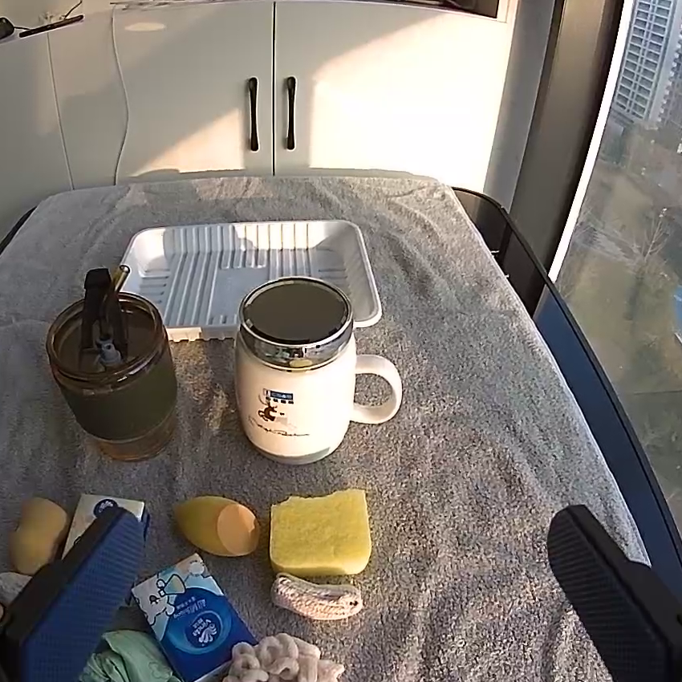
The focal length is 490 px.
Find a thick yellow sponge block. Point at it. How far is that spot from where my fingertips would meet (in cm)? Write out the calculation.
Where the fingertips would meet: at (347, 505), depth ≈ 12.9 cm
Thick yellow sponge block: at (317, 534), depth ≈ 30.9 cm
Forward = object depth - fingertip depth = 30.9 - 12.9 = 18.0 cm
Right of the fingertips ≈ -1.8 cm
Down from the fingertips ≈ 7.1 cm
Total distance = √(forward² + right² + down²) = √(18.0² + (-1.8)² + 7.1²) = 19.4 cm
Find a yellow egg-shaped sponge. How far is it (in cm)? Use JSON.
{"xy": [214, 523], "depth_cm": 29.6}
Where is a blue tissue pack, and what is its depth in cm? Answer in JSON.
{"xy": [196, 625], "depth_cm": 25.7}
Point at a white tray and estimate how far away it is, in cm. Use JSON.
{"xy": [196, 274], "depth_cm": 54.1}
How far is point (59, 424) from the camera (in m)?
0.382
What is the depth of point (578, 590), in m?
0.088
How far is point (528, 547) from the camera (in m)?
0.332
